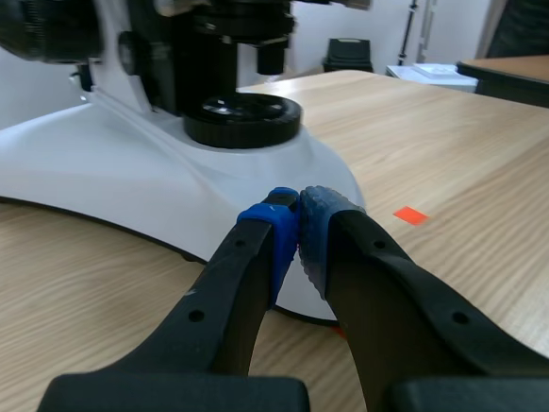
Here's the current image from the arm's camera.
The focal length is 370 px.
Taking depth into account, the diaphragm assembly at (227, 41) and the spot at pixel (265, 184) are 7.0 centimeters apart.
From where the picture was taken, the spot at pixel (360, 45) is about 235.8 centimeters away.
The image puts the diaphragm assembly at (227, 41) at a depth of 17.4 centimeters.
